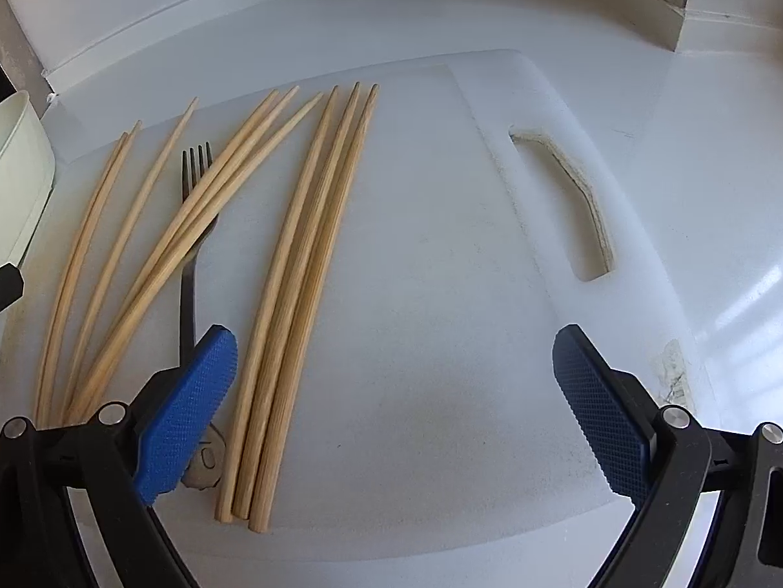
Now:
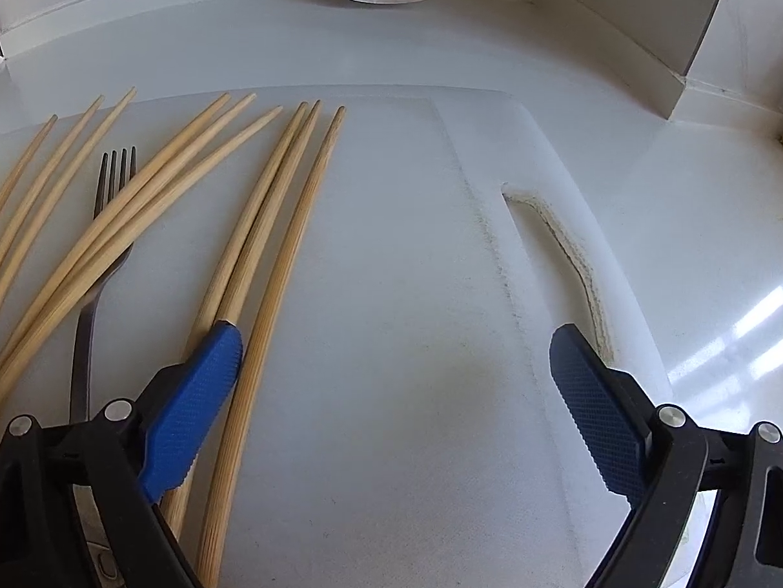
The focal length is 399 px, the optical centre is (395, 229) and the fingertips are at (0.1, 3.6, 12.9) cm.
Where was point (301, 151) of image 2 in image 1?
[346, 127]
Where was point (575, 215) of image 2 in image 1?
[575, 144]
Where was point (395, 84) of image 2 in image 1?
[417, 58]
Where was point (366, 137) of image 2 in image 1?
[398, 106]
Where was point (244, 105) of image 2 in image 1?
[291, 96]
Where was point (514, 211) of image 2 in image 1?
[522, 148]
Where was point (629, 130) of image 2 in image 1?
[635, 67]
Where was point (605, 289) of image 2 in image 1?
[608, 208]
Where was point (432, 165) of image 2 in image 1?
[450, 120]
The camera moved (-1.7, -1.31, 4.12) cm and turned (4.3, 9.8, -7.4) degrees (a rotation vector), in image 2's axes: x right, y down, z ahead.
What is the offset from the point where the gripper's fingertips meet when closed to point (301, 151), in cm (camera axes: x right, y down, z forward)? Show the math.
Same point in image 1: (346, 127)
Lens distortion: too large to triangulate
Depth ≈ 17.4 cm
Right of the camera ≈ -4.3 cm
Down from the camera ≈ -3.5 cm
From the fingertips = (right, down, depth) - fingertips = (-4.3, -3.5, 17.4) - (0.1, 3.6, 12.9) = (-4.4, -7.1, 4.5) cm
Is that point where the fingertips would close? no
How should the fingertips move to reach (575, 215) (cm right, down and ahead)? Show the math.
Same point in image 1: (575, 144)
Lens distortion: too large to triangulate
Depth ≈ 17.4 cm
Right of the camera ≈ 8.5 cm
Down from the camera ≈ -0.7 cm
From the fingertips = (right, down, depth) - fingertips = (8.5, -0.7, 17.4) - (0.1, 3.6, 12.9) = (8.4, -4.3, 4.5) cm
Is that point where the fingertips would close? no
